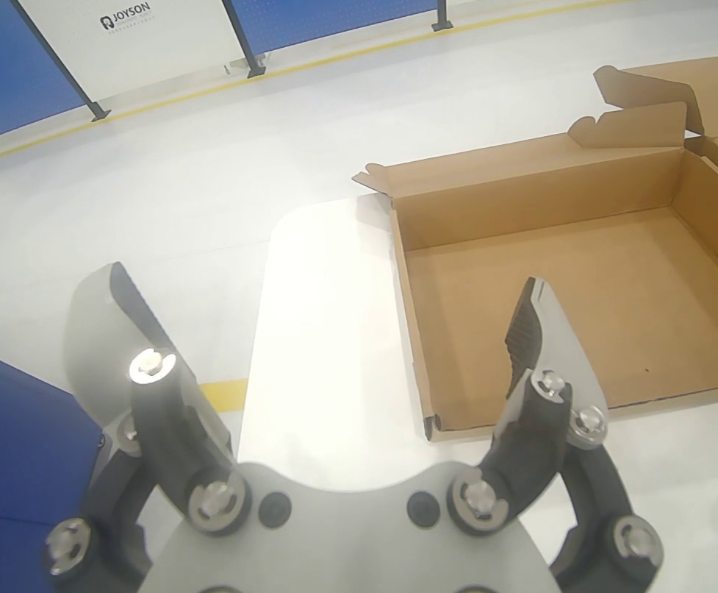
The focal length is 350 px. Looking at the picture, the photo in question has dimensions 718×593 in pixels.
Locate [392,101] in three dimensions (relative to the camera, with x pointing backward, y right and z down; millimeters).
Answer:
(-2009, 204, -1163)

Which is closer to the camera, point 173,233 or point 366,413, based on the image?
point 366,413

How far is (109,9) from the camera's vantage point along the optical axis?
2.228m

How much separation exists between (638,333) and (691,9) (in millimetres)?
3280

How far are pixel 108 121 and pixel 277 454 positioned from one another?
11.627ft

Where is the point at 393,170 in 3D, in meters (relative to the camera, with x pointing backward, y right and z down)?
(-0.416, 0.042, -0.153)

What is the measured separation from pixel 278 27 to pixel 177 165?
138.0cm

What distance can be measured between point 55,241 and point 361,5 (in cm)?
254.2

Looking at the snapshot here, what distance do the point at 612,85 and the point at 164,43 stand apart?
319.6 cm

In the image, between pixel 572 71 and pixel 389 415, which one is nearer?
pixel 389 415

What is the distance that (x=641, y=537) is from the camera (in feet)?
0.213

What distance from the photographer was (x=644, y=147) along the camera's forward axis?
1.146ft

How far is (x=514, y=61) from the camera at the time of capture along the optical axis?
6.592 ft

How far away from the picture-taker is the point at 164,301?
4.777ft

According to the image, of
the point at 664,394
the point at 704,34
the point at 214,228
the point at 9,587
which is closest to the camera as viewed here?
the point at 664,394

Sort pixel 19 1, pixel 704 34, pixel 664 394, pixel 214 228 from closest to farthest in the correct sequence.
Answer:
pixel 664 394 → pixel 214 228 → pixel 704 34 → pixel 19 1

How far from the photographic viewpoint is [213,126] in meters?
2.280

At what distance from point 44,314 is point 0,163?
2398mm

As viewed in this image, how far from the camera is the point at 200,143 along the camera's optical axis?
2.181 m

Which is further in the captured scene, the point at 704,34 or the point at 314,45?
the point at 314,45

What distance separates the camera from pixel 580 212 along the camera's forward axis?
37.8 cm

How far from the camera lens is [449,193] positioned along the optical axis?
36.4 centimetres

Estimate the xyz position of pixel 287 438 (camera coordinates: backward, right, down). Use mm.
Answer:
(-319, -63, 125)
